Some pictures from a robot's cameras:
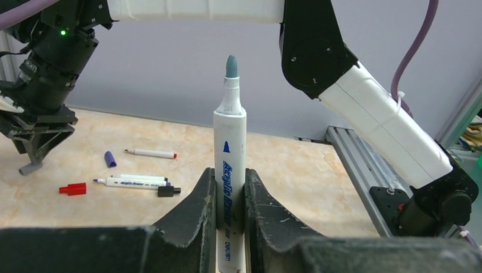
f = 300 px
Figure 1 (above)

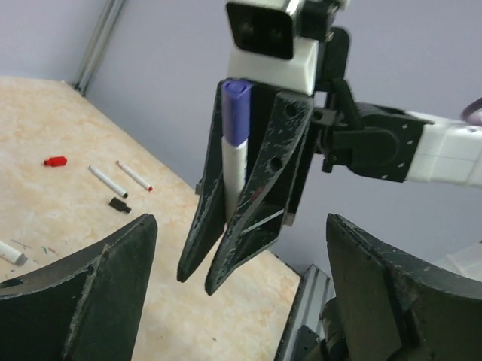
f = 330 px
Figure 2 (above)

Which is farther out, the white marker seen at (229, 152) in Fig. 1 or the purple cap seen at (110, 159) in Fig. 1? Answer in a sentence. I'd go with the purple cap.
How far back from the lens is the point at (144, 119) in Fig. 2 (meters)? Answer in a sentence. It's about 0.808 m away.
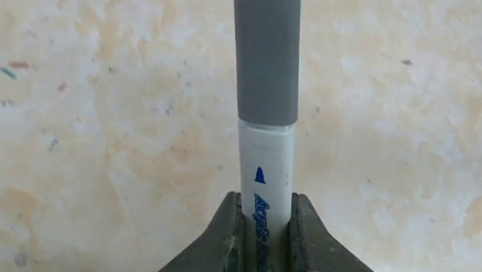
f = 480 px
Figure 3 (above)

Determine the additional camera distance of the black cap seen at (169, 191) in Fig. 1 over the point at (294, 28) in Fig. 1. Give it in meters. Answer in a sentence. It's 0.156 m farther away.
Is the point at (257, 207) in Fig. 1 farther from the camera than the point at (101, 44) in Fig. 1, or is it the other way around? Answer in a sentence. That's the point at (101, 44) in Fig. 1.
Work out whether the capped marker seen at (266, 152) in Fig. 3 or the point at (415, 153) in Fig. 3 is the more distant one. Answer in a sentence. I think the point at (415, 153) in Fig. 3.
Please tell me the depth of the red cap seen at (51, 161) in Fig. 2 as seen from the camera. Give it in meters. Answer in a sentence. The camera is 0.503 m from the red cap seen at (51, 161) in Fig. 2.
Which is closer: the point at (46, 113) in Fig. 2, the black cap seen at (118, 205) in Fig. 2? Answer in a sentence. The black cap seen at (118, 205) in Fig. 2 sits closer.
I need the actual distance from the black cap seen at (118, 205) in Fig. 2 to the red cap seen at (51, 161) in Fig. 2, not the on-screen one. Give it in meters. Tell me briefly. Best guess: 0.123 m.
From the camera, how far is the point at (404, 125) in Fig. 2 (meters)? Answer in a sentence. I'd say 0.269 m.
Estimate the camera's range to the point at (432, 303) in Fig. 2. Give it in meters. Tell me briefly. Roughly 0.066 m.
